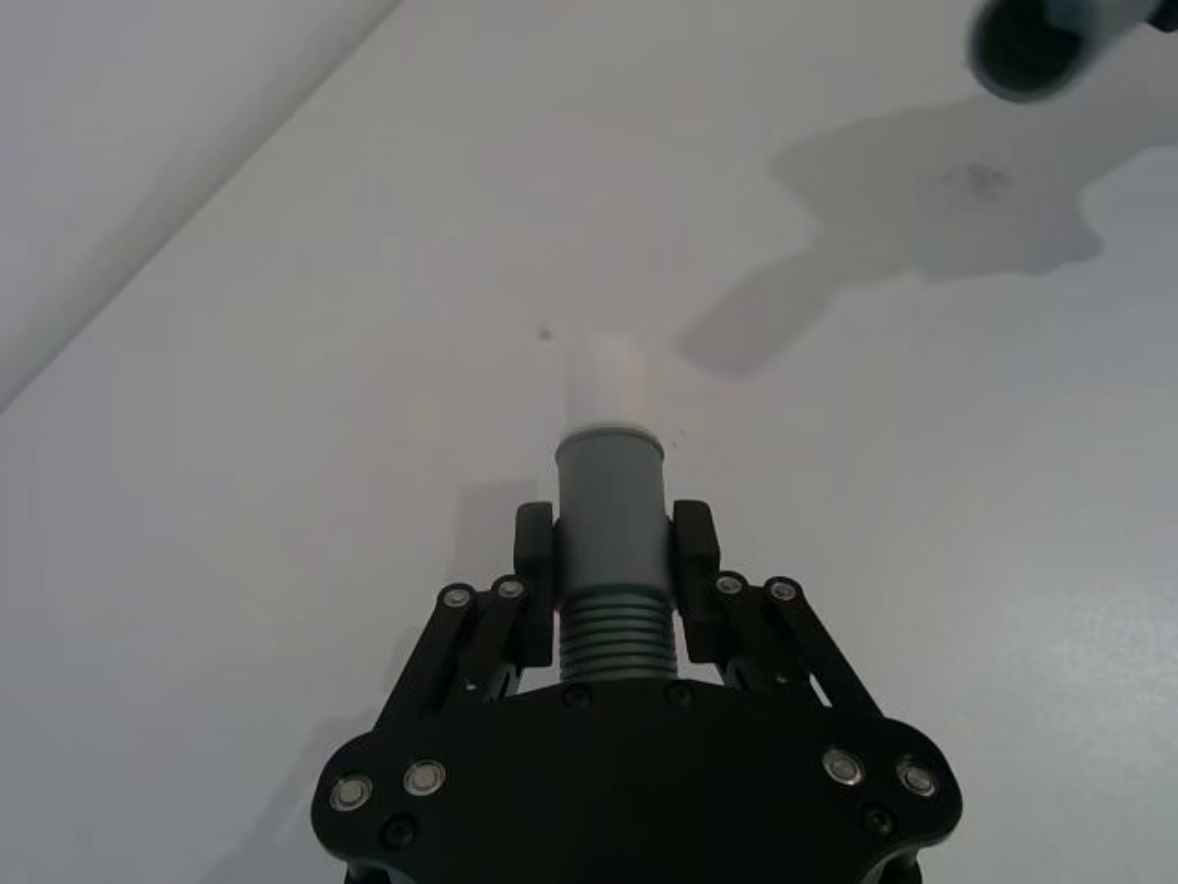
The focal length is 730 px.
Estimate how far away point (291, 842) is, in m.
0.193
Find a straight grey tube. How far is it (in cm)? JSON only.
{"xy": [615, 529], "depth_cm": 15.0}
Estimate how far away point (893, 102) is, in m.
0.311
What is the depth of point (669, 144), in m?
0.314
